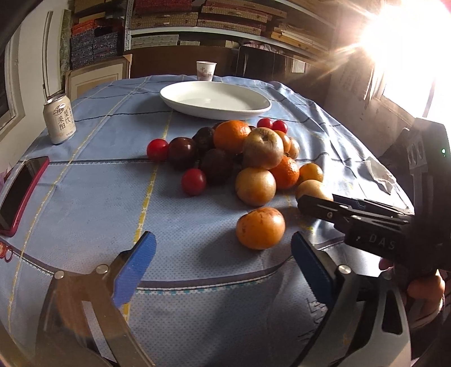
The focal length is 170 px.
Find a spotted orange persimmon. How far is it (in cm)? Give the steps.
Location: (261, 228)
Edges: (237, 238), (284, 219)
Size in the image = sqrt((284 - 237)**2 + (238 - 219)**2) = 51 px
Physical size ~ 3.8 cm
Depth = focal length * physical size / size in the image = 170 * 3.8 / 51 = 12.7 cm
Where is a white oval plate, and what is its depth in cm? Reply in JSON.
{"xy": [216, 99], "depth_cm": 40.3}
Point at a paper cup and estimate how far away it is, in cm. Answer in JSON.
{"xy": [206, 71], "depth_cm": 51.0}
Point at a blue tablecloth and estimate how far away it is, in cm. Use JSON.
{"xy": [99, 198], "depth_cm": 15.6}
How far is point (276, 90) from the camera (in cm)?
57.8
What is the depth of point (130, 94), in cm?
40.6
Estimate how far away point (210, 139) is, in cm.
22.2
